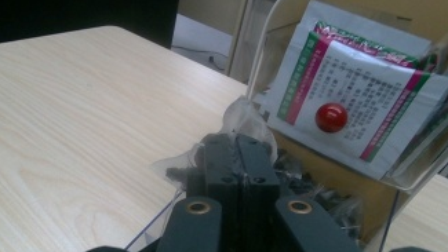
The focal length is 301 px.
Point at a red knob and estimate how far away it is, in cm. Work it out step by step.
Location: (330, 117)
Edges: (332, 104), (332, 132)
Apparent size = 132 - 104 = 28 px
Real size ≈ 1.6 cm
Depth = focal length × real size / apparent size = 301 × 1.6 / 28 = 17.2 cm
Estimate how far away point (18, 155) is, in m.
0.291
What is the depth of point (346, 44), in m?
0.166
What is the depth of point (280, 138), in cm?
22.5
